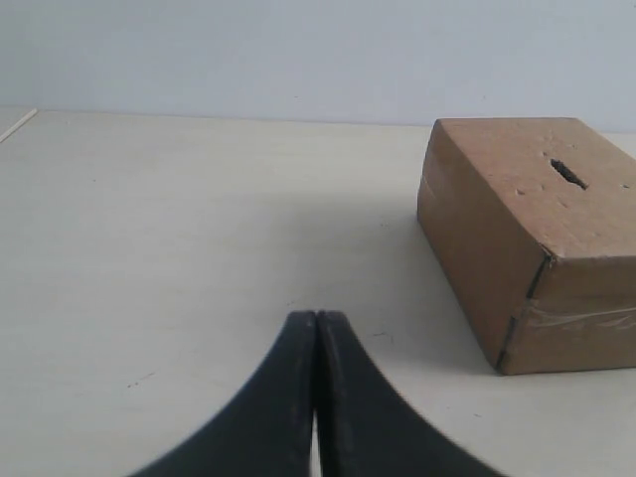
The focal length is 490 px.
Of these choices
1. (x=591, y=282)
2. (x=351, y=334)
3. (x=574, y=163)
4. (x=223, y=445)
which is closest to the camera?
(x=223, y=445)

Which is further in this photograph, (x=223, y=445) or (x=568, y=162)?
(x=568, y=162)

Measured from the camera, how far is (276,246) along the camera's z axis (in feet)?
1.425

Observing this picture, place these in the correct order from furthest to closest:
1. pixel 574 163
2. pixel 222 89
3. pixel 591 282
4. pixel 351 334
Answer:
1. pixel 222 89
2. pixel 574 163
3. pixel 591 282
4. pixel 351 334

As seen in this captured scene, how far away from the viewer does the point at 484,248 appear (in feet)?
1.109

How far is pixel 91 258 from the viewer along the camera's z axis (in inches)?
16.18

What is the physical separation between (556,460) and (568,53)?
521 millimetres

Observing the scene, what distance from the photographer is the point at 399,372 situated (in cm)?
32.7

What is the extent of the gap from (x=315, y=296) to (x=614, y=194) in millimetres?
220

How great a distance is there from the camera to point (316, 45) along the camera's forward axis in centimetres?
61.3

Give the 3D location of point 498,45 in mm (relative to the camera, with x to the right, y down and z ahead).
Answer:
(228, -215, 618)

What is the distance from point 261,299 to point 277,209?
0.424 ft

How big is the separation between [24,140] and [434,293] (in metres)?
0.505

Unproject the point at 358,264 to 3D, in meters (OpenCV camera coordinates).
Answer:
(0.036, 0.042, 0.419)

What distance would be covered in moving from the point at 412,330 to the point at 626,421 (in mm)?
139

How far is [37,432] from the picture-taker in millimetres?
282

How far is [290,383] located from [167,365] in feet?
0.882

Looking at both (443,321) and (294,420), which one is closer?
(294,420)

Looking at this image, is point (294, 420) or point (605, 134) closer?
point (294, 420)

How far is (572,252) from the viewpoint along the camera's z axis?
0.272m

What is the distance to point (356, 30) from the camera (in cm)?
60.3

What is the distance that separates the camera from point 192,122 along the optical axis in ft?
2.135

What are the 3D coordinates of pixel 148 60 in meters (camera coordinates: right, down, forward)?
(-0.211, -0.197, 0.621)
